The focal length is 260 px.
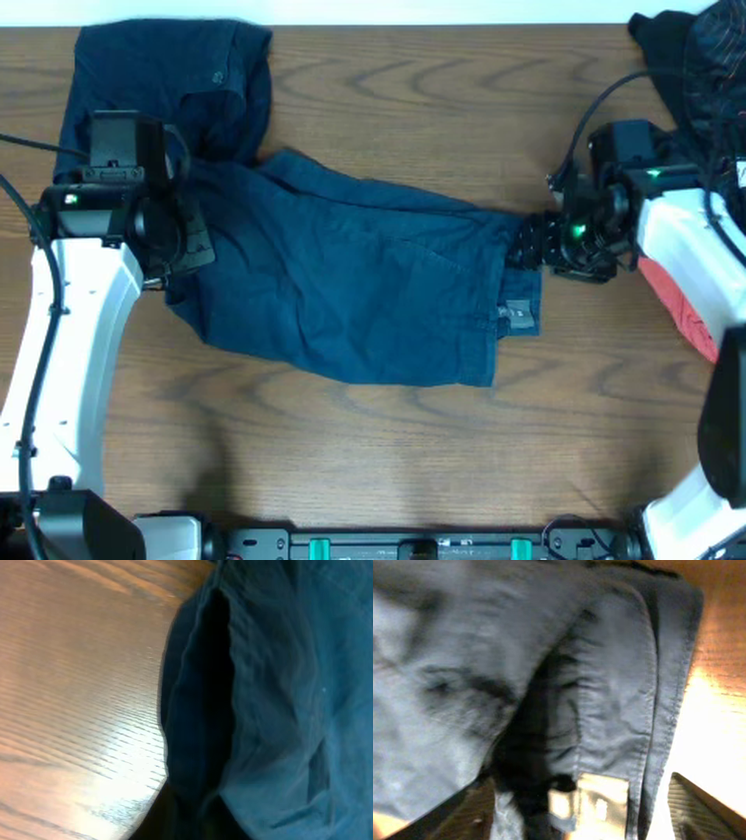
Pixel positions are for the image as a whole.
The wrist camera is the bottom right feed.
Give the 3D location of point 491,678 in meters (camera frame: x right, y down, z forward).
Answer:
(-0.046, -0.015, 0.179)

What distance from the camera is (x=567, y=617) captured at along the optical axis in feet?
0.453

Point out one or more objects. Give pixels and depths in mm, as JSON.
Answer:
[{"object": "small pale label", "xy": [600, 804], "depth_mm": 160}]

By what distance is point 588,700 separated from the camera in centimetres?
14.7

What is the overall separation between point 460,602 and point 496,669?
0.050m

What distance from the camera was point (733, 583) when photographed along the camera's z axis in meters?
0.101

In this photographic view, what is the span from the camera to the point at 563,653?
0.148 metres

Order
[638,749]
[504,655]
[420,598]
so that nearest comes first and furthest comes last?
[638,749] → [504,655] → [420,598]

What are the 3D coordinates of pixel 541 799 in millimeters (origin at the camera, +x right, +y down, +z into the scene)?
(-12, 70, 180)

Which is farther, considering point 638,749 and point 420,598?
point 420,598

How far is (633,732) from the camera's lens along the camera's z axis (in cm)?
14.0

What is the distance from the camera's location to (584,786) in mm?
163

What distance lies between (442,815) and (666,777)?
12.2 cm

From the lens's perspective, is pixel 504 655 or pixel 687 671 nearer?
pixel 687 671

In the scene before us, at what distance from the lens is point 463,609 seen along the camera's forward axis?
0.174 m

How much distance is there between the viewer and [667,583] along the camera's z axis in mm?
112

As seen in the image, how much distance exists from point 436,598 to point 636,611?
13.9cm

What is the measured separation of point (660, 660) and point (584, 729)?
0.059m
